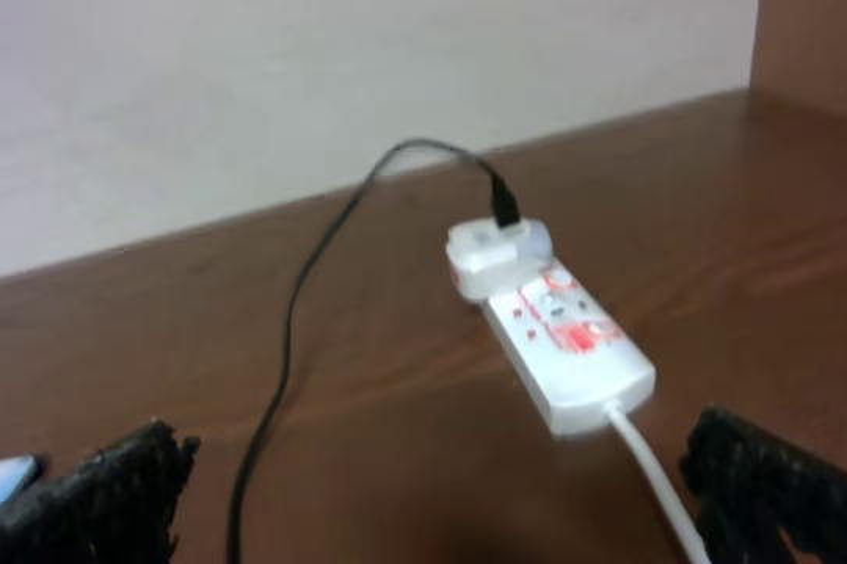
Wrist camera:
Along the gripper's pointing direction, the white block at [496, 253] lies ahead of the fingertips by 0.23 m.
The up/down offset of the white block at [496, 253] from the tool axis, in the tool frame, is 0.05 m down.
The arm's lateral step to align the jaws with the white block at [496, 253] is 0.05 m to the right.
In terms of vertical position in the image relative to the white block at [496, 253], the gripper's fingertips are further down.
